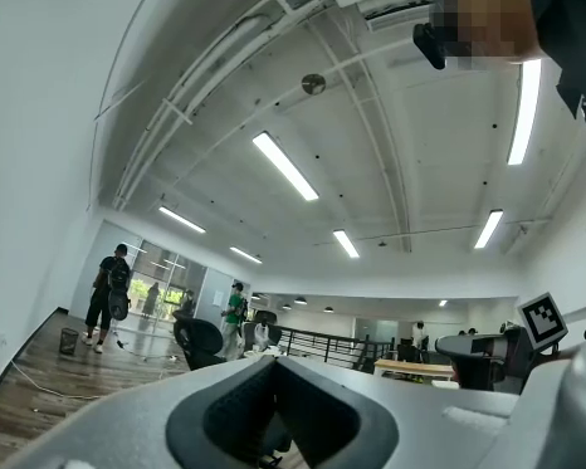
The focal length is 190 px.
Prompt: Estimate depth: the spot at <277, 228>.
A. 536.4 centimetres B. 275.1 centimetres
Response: A

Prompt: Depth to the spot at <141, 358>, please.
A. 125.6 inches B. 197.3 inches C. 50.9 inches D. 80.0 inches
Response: D

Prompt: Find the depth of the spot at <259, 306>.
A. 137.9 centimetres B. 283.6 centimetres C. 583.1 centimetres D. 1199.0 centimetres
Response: C

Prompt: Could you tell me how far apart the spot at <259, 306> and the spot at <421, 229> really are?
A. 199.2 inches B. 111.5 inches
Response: A

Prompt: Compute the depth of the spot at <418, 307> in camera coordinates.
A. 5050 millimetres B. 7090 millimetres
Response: A

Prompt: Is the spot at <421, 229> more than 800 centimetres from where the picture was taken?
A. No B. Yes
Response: A

